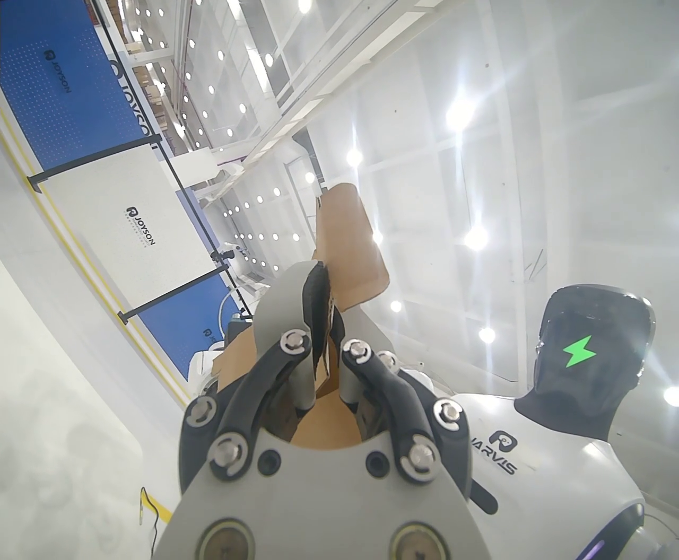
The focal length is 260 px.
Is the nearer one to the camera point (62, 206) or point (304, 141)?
point (62, 206)

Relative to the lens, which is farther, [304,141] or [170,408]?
[304,141]

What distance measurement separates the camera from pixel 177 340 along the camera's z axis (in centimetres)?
272.7

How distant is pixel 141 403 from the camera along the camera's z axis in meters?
1.967

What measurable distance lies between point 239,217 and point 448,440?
8.981 meters

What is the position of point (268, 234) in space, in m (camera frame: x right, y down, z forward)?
(-1.803, -1.593, 8.113)

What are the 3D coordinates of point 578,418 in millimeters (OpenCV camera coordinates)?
(412, 217, 377)

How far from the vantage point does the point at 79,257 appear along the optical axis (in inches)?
85.24

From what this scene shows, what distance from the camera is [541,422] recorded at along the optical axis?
0.361 metres

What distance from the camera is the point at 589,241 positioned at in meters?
2.891

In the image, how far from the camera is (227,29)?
14.950 ft

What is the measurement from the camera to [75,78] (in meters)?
1.938

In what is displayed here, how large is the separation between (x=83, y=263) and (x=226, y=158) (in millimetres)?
5066

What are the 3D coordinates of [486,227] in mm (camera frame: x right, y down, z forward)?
(2433, -852, 3732)

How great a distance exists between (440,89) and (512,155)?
128.2 cm

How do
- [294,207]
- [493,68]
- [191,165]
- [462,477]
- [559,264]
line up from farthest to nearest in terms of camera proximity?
1. [294,207]
2. [191,165]
3. [559,264]
4. [493,68]
5. [462,477]

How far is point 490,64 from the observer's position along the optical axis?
2.718 m

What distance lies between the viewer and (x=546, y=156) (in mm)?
2814

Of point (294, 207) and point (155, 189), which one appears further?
point (294, 207)

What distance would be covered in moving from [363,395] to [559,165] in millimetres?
4078

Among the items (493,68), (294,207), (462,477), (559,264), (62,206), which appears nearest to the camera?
(462,477)

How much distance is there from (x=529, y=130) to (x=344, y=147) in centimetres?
299.2

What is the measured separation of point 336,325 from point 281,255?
8.169 meters
